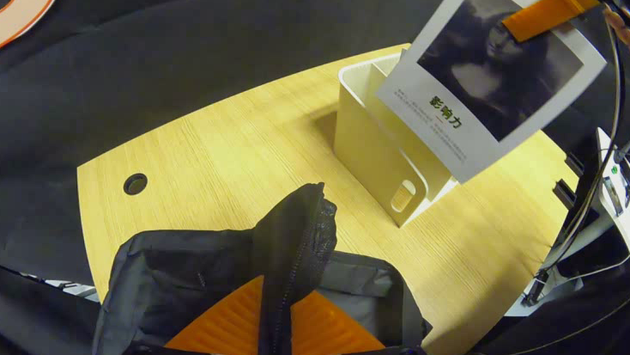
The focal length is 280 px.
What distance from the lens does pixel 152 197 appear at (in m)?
0.47

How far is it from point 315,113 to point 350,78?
0.668 feet

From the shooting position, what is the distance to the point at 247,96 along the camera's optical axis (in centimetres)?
65.1

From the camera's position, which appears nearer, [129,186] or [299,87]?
[129,186]

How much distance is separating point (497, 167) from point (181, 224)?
2.360 ft

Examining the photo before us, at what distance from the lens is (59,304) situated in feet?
1.57

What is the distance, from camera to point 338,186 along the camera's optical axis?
0.51 meters

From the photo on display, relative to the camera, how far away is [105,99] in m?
0.40

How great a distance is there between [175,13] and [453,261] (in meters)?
0.70

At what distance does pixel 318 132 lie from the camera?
592mm

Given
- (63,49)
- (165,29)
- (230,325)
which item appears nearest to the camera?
(230,325)

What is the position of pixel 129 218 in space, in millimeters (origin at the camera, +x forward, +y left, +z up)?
(436, 354, -94)

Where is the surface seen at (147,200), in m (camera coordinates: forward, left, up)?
(0.463, 0.325, -0.054)

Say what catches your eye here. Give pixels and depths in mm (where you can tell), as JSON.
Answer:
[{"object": "wooden table", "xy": [218, 151], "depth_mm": 545}, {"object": "black schoolbag", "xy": [166, 271]}, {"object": "white-covered book", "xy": [492, 74]}, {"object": "white bookshelf", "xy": [372, 141], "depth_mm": 421}]

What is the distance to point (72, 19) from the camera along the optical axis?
22.4 centimetres

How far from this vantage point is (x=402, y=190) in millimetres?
424

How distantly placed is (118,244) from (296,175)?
1.243 ft

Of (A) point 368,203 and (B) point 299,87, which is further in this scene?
(B) point 299,87
